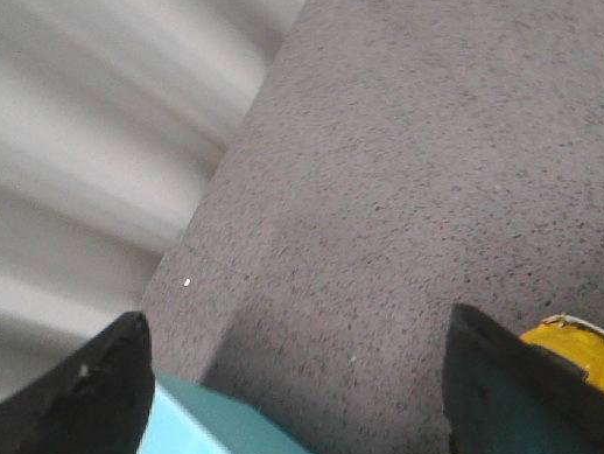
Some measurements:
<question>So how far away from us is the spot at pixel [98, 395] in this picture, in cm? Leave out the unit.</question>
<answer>8.8</answer>
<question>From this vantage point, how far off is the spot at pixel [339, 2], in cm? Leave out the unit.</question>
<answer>48.9</answer>
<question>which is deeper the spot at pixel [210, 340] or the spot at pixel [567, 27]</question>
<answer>spot at pixel [210, 340]</answer>
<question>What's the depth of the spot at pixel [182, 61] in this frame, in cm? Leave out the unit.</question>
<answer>48.5</answer>
